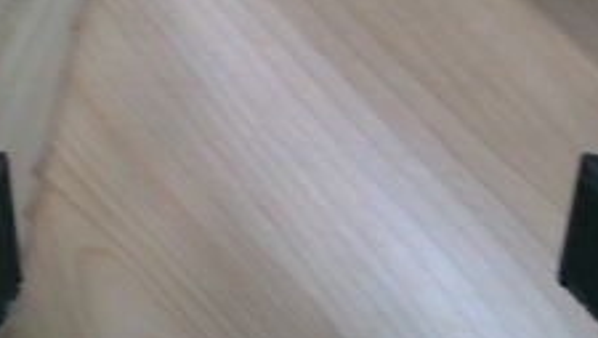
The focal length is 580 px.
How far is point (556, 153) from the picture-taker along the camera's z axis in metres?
0.214

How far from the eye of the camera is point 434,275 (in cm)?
19.9

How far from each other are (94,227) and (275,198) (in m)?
0.064

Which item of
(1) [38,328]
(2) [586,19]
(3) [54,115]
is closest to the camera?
(1) [38,328]

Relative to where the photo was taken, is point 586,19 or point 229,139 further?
point 586,19

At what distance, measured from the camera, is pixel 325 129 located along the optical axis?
0.700 ft

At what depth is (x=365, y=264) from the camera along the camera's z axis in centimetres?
19.8

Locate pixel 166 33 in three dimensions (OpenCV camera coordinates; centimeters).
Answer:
(-5.3, -5.4, 22.3)

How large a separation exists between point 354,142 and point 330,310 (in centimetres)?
5.9

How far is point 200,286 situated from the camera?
0.635 ft

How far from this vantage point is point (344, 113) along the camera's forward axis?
216mm

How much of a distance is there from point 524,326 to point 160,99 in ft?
0.480

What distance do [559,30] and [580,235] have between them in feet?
0.544

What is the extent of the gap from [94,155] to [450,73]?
13.6 centimetres

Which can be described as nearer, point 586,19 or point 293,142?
point 293,142

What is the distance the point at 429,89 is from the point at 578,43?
0.061 metres

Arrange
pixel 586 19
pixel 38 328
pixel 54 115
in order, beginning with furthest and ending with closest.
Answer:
pixel 586 19, pixel 54 115, pixel 38 328

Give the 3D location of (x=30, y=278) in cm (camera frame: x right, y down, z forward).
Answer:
(-9.2, 3.7, 19.1)

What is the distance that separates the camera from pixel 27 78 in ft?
0.705

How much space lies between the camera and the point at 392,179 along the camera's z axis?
0.208 meters

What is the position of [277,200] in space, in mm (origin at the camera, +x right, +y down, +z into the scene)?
(-8, 11, 204)

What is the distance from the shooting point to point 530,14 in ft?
0.762
